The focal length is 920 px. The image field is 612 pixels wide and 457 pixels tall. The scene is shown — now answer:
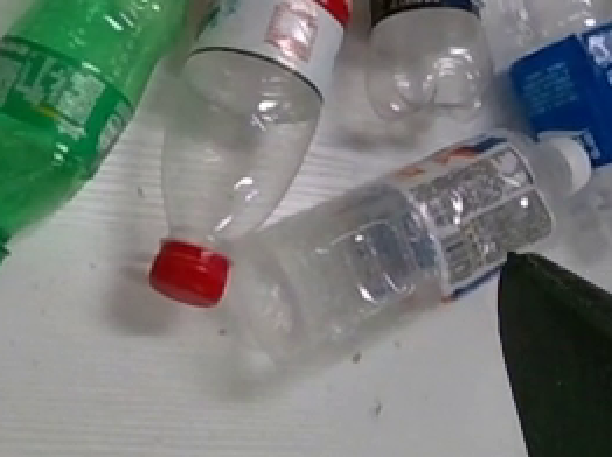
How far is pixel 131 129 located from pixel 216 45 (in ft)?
0.192

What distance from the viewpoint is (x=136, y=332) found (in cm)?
39.8

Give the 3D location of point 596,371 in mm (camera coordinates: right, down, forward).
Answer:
(34, 17, 109)

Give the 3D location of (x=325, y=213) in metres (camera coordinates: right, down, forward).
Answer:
(0.008, -0.007, 0.401)

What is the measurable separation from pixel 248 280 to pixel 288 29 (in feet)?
0.360

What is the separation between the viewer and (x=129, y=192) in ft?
1.336

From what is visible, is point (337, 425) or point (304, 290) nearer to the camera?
point (304, 290)

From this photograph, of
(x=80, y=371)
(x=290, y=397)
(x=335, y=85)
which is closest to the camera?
(x=80, y=371)

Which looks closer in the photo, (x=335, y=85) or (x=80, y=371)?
(x=80, y=371)

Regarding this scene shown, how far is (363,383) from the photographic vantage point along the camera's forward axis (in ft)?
1.464

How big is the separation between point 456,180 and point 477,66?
2.63 inches

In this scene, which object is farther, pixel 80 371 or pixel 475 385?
pixel 475 385

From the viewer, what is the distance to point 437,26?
17.11 inches

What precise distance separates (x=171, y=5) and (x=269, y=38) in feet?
0.144

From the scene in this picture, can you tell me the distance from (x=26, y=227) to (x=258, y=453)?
0.471ft

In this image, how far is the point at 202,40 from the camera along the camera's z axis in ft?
1.297

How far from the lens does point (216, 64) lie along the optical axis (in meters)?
0.387

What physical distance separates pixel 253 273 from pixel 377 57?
0.129 m

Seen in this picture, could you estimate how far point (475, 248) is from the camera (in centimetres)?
41.1

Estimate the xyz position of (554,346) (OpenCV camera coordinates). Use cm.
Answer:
(3.3, 1.6, 12.5)

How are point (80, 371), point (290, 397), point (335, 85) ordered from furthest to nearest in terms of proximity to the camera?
point (335, 85), point (290, 397), point (80, 371)

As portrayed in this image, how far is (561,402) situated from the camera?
0.402 feet

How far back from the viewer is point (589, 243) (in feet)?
1.739
